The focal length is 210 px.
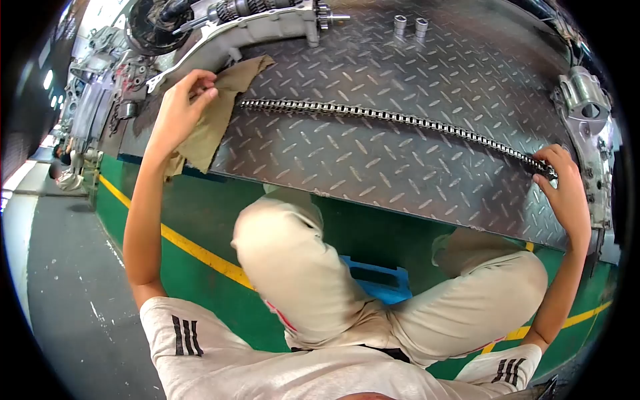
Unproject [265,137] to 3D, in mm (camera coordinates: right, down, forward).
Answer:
(-79, -94, 301)

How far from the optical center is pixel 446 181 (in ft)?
0.768

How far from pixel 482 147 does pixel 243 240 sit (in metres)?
0.379

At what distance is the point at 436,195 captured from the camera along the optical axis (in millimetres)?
237

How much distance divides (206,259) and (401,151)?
1312mm

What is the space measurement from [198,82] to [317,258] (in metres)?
0.366

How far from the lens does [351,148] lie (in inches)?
10.59

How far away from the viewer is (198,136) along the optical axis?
337mm

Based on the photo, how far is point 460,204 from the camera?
0.226 meters

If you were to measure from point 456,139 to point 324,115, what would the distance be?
196mm

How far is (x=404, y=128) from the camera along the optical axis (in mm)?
254

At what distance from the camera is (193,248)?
119.4 centimetres

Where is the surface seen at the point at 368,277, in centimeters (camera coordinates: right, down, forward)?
(20.6, 31.3, 75.6)

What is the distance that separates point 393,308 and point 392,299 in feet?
0.225

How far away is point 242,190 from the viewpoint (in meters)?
1.004

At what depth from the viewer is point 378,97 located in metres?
0.265

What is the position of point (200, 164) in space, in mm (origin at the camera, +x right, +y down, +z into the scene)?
(-211, -63, 328)
